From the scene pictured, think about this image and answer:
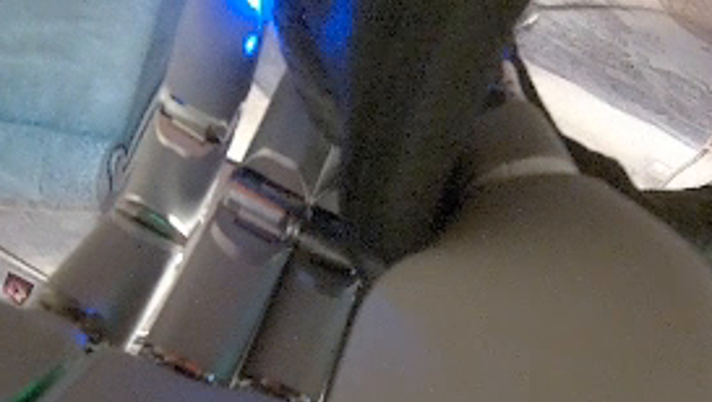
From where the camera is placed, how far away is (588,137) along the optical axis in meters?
0.446

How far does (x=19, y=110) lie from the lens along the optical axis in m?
0.414

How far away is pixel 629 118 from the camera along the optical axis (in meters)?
0.434

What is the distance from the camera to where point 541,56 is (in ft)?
1.380

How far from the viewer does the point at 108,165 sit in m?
0.415

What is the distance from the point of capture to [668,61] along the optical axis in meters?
0.420

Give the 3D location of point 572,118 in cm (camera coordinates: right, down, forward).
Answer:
(16.2, -5.5, 43.9)

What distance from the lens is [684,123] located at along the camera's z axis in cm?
43.0

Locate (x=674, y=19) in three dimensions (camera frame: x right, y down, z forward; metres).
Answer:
(0.220, -0.114, 0.412)

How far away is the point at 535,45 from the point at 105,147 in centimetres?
31.2

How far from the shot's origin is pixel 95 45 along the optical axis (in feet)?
1.292

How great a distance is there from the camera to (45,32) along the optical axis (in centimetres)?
39.8

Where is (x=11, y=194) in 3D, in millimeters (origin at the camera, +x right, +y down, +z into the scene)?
(-259, -3, 435)
